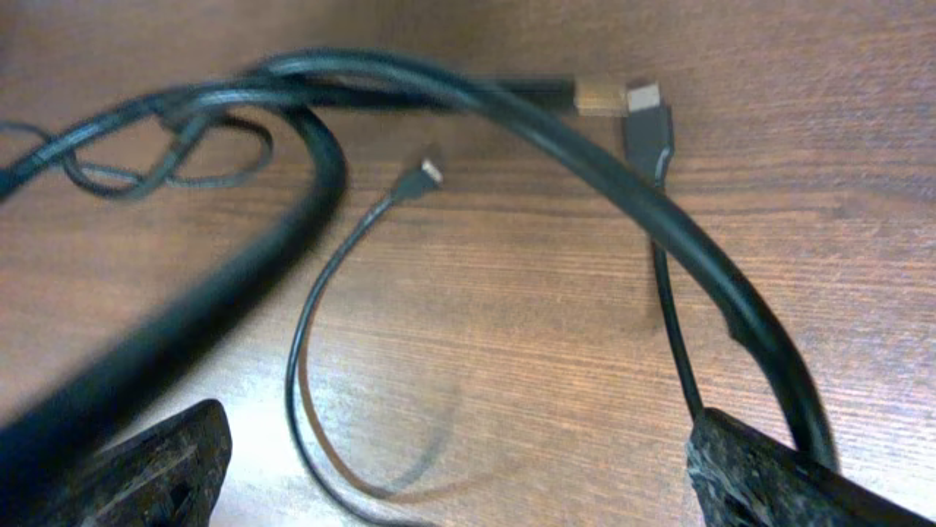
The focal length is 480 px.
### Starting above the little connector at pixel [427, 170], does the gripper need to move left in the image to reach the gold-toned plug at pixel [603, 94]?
No

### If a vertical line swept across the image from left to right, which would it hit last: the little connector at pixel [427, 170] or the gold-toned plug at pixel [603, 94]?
The gold-toned plug

